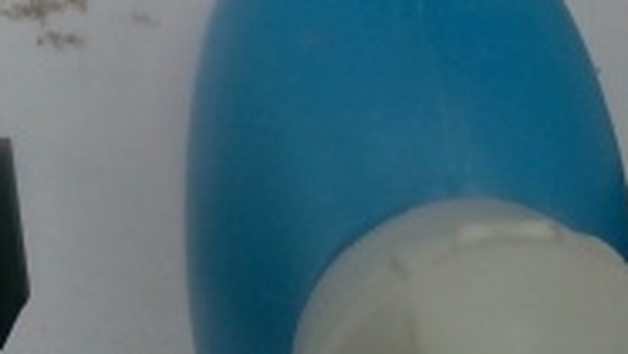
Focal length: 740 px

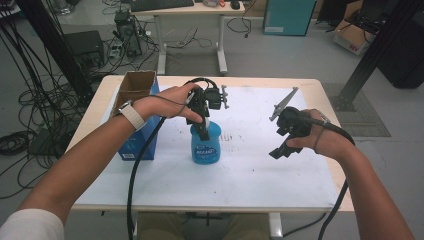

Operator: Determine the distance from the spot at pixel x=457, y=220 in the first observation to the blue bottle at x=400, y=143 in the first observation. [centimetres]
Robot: 1.2
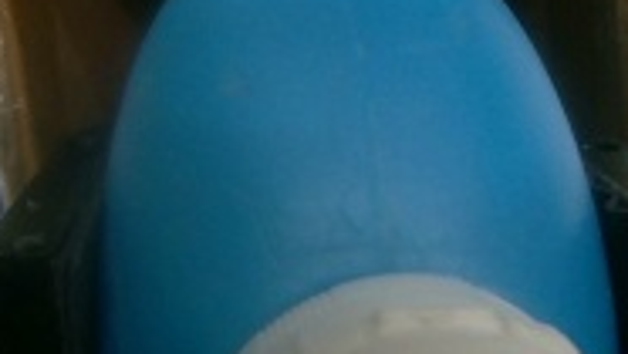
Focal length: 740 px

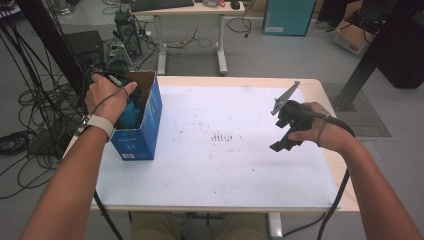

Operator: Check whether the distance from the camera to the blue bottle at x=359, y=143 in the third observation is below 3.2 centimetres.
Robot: nope
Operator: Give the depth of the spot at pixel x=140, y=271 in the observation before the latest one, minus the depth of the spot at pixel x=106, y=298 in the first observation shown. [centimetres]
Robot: -16.9
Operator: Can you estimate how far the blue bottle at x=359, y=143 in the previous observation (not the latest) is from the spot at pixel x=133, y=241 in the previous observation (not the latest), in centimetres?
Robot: 2.6
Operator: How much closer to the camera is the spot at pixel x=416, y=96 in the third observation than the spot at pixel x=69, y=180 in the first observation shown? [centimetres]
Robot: 15.7
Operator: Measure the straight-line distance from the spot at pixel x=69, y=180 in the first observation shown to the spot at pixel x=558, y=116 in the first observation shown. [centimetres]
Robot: 19.0
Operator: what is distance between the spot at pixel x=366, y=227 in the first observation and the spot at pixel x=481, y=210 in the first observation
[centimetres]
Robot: 1.1
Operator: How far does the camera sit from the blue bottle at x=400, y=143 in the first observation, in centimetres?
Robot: 7.1
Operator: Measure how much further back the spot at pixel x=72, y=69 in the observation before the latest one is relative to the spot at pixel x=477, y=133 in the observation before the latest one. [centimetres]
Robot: 5.8
